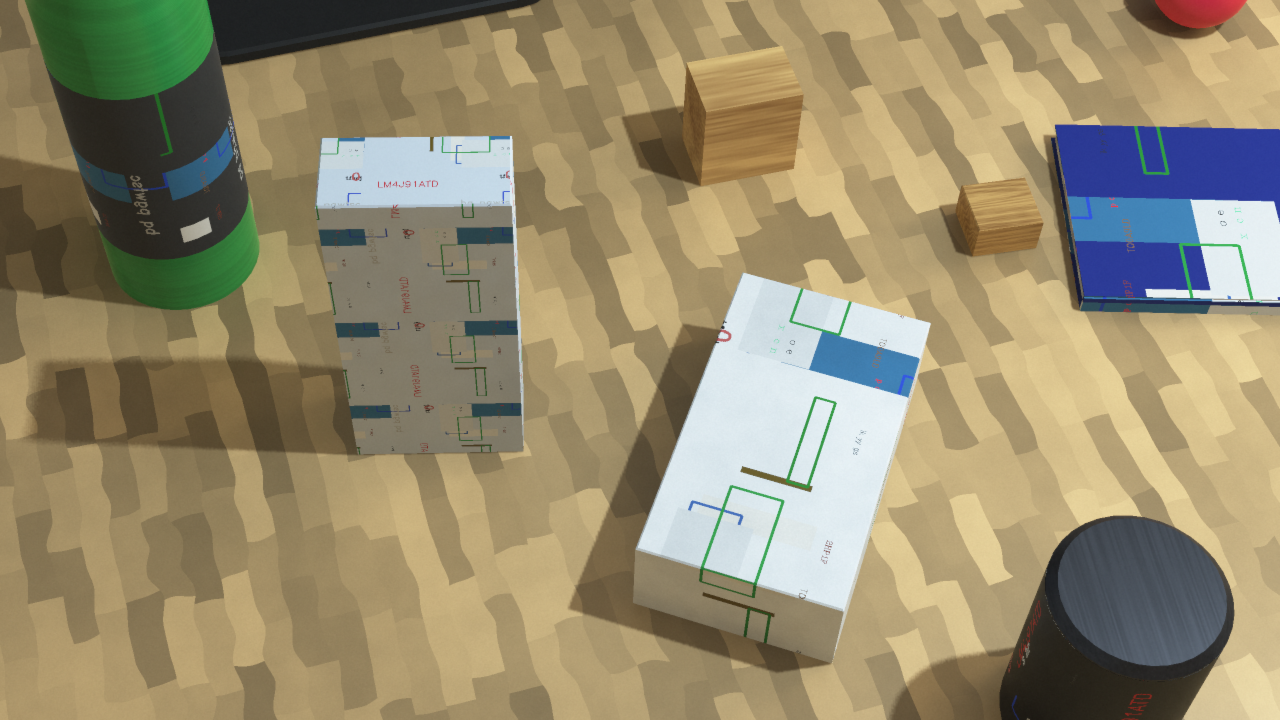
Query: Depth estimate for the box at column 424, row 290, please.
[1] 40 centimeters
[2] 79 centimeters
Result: 2
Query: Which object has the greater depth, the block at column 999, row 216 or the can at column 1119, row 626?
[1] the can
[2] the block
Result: 2
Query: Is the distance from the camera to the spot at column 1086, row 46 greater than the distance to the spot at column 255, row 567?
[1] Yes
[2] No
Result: 1
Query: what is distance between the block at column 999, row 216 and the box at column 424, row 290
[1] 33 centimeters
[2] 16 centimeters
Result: 1
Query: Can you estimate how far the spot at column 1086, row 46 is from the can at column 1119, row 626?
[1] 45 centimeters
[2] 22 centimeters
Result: 1
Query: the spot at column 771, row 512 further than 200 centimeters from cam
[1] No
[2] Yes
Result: 1
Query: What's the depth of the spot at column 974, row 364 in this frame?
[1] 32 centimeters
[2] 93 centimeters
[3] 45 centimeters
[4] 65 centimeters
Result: 2
